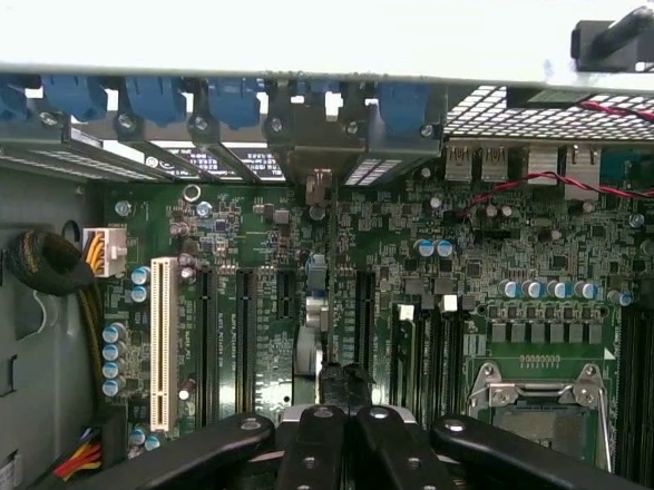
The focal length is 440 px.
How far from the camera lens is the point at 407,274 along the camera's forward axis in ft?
0.758

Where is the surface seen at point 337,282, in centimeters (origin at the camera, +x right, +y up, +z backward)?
(0.5, -1.9, -22.9)

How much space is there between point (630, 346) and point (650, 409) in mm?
36

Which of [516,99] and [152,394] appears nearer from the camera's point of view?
[516,99]

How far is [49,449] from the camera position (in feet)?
0.635

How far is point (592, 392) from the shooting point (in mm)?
235

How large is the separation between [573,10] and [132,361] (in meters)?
0.232

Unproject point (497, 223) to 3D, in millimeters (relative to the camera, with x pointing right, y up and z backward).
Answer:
(89, 11, -231)

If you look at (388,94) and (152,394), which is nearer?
(388,94)

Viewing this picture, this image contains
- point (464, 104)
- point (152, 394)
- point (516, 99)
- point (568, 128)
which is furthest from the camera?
point (152, 394)

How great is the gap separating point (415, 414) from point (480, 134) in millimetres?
145

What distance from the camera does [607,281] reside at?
0.772 ft

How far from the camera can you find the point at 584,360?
23.6 cm

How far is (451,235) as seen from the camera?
231 millimetres

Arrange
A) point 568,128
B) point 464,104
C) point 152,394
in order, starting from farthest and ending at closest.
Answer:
point 152,394, point 568,128, point 464,104

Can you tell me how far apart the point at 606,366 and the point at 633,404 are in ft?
0.082

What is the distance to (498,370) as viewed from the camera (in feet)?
0.769

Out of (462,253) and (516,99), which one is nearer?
(516,99)

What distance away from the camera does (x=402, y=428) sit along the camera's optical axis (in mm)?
101

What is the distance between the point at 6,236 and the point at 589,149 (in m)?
0.250

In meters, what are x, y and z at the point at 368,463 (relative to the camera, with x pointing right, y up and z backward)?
(0.009, -0.048, -0.095)

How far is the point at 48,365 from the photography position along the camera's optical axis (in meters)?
0.192

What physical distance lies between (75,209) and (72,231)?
1.1 centimetres
